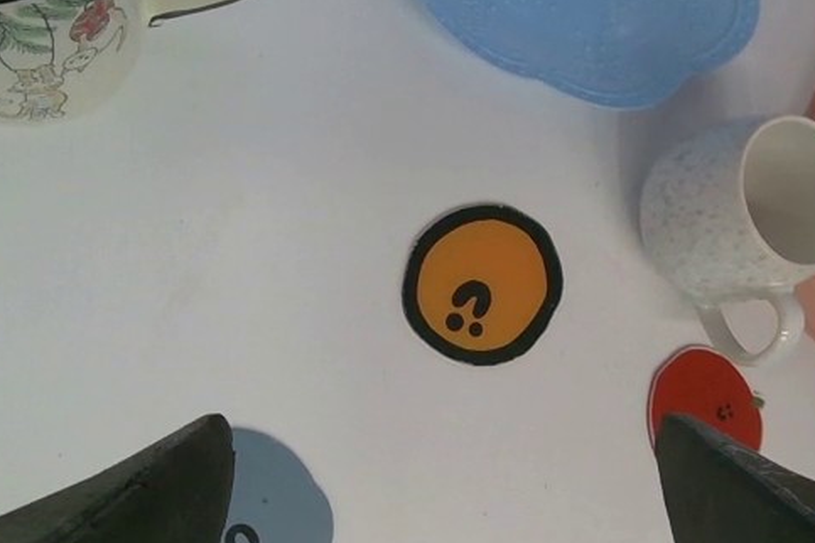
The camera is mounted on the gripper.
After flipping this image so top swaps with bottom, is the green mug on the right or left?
left
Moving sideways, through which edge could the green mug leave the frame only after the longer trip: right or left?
right
